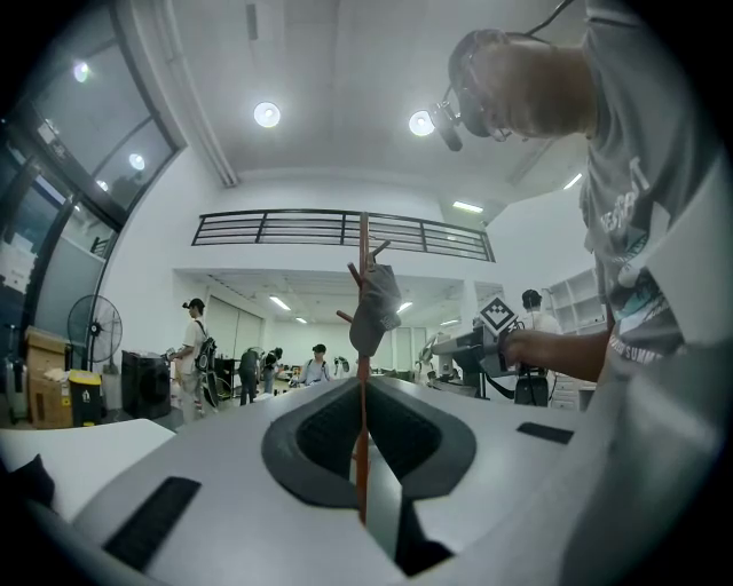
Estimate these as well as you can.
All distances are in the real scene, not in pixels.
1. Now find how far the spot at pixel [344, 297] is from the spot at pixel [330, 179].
8.9 ft
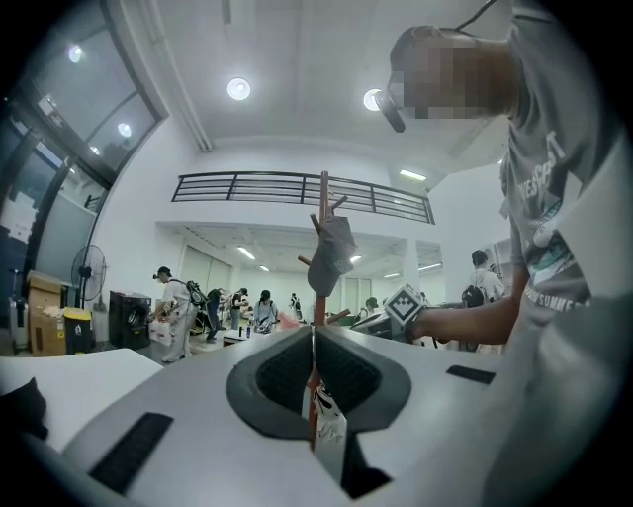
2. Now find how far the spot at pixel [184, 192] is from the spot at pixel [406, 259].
16.0 ft
